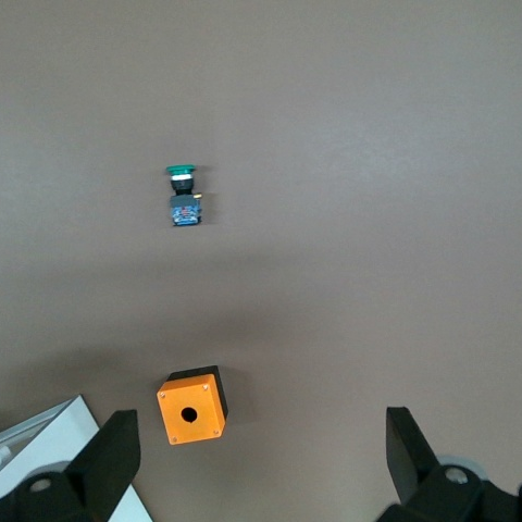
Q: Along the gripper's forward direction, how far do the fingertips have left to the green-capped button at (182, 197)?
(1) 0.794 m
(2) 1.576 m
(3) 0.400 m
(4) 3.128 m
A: 3
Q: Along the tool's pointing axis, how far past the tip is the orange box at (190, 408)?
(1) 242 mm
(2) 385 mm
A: 2
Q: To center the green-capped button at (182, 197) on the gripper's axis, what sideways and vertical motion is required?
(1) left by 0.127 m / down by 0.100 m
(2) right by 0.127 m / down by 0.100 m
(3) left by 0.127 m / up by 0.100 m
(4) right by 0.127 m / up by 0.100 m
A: 3
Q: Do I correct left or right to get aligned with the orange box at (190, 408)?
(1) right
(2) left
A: 2
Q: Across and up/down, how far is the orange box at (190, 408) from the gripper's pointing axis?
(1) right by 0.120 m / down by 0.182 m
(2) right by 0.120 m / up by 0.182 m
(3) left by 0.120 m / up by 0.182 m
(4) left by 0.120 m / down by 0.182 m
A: 4
